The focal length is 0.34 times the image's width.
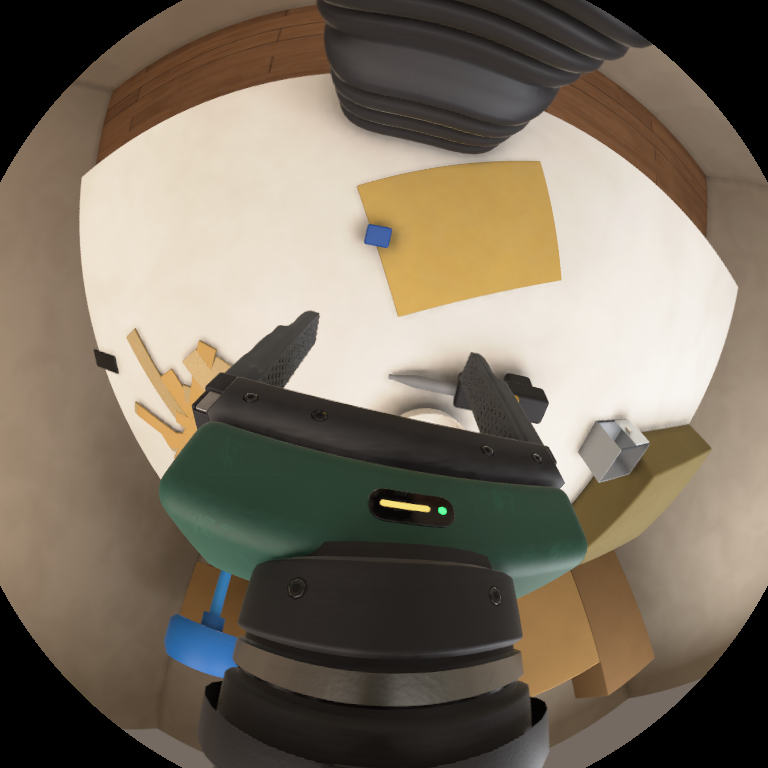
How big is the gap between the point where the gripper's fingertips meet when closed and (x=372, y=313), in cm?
28.1

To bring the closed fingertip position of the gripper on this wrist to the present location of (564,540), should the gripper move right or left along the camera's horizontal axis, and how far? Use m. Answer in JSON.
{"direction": "right", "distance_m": 0.039}

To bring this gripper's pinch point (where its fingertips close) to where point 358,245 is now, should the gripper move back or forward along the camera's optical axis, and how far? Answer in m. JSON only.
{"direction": "forward", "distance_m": 0.202}

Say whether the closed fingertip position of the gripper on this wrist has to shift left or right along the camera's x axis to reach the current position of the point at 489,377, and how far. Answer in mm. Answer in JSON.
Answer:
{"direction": "right", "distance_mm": 58}

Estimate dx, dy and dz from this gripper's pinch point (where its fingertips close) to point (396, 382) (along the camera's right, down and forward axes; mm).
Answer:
(18, 24, 334)

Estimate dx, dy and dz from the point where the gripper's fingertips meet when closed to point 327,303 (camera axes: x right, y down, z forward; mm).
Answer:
(-105, -114, 251)

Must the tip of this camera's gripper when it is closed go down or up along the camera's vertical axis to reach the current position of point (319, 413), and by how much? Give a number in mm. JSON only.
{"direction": "down", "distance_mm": 35}

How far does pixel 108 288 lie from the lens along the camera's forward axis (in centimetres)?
36.1

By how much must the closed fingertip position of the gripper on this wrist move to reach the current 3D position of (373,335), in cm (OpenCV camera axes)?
(-2.6, -6.1, 28.4)

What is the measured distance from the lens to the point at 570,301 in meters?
0.428

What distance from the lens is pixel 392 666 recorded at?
2.0 cm

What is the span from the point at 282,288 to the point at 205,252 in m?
0.181

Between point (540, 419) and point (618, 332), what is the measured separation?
353mm

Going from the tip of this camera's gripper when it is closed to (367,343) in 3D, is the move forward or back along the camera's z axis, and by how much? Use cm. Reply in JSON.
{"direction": "forward", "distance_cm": 29.1}

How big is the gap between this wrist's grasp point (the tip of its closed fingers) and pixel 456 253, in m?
0.304

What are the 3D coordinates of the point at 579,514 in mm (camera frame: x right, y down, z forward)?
(807, 539, 771)

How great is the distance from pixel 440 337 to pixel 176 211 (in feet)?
1.926

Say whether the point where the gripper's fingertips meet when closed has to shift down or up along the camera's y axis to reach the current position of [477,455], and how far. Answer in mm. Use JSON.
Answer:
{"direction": "down", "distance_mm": 48}

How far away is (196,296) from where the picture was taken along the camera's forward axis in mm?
408

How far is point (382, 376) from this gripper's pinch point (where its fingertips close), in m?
0.327
